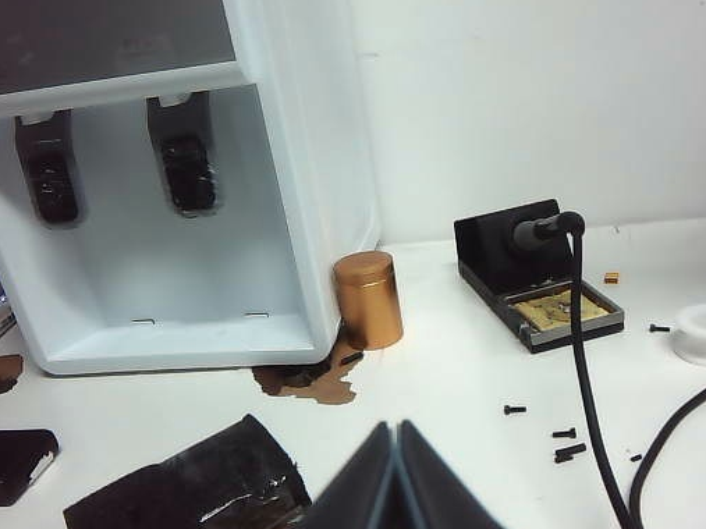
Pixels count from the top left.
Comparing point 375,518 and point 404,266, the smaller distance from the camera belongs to point 375,518.
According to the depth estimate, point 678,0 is 57.6 centimeters from the camera.
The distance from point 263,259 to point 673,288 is 33.1 centimeters.
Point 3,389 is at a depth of 52.7 centimeters.
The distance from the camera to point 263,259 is 52.3 centimeters.
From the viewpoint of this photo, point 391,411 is 40.7 centimeters away.
